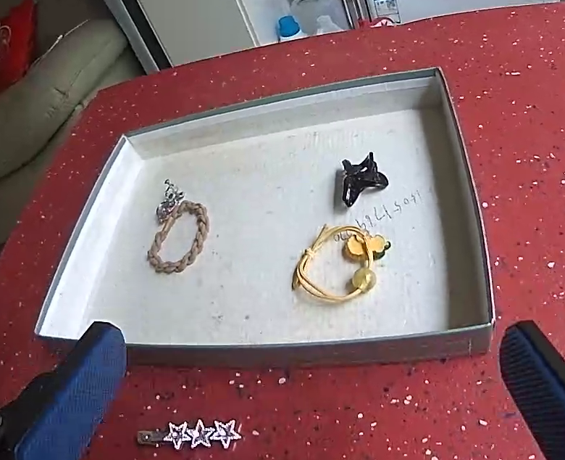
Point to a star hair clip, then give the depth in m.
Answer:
(193, 434), 0.228 m

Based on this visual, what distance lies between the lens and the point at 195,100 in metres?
0.47

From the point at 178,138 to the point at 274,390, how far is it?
0.816 ft

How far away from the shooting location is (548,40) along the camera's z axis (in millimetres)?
340

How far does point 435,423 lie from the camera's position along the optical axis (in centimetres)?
19.8

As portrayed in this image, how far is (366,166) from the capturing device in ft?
0.95

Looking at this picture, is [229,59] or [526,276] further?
[229,59]

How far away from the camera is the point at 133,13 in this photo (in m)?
1.04

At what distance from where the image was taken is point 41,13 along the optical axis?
1.22 m

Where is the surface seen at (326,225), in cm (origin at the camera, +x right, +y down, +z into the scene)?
(2.7, -0.3, 27.9)

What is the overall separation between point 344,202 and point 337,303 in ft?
0.25

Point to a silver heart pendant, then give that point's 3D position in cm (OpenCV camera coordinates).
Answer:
(169, 202), at (-9.2, -2.2, 35.6)

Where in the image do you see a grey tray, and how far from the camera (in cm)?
(251,352), 22.5 cm

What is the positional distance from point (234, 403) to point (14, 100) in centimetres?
104.9

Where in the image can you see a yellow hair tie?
(342,267)

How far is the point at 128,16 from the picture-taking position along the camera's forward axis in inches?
40.98

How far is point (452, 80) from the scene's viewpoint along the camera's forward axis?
0.35 meters

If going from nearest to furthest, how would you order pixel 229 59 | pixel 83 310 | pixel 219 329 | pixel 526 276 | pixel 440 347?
pixel 440 347 → pixel 526 276 → pixel 219 329 → pixel 83 310 → pixel 229 59

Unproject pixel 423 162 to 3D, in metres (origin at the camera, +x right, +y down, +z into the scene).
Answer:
(0.098, -0.046, 0.297)

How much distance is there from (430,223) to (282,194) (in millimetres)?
111

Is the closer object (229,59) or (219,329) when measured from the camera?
(219,329)

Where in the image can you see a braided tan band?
[179,239]
